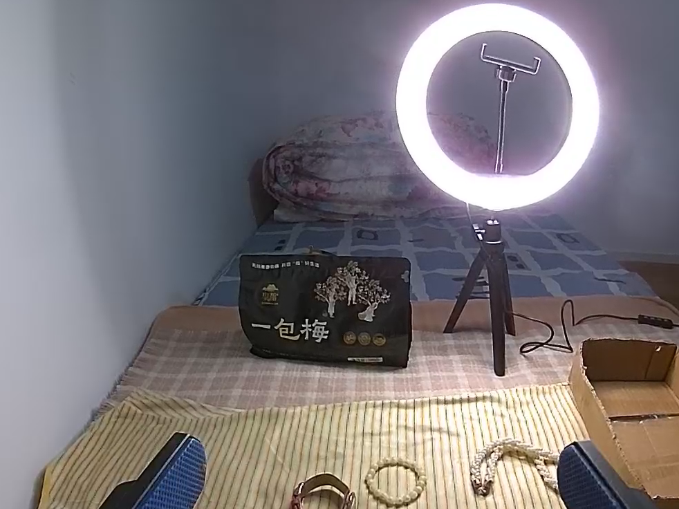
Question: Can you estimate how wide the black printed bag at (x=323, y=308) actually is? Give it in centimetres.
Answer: 14.5cm

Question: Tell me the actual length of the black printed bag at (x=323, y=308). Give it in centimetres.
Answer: 24.0cm

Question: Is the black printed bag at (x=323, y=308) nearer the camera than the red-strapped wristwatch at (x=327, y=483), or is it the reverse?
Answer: The red-strapped wristwatch

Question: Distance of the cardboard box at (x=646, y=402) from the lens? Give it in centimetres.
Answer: 46.8cm

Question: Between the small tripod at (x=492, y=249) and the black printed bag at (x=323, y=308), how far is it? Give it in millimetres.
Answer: 238mm

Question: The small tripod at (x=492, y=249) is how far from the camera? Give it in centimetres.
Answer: 54.9cm

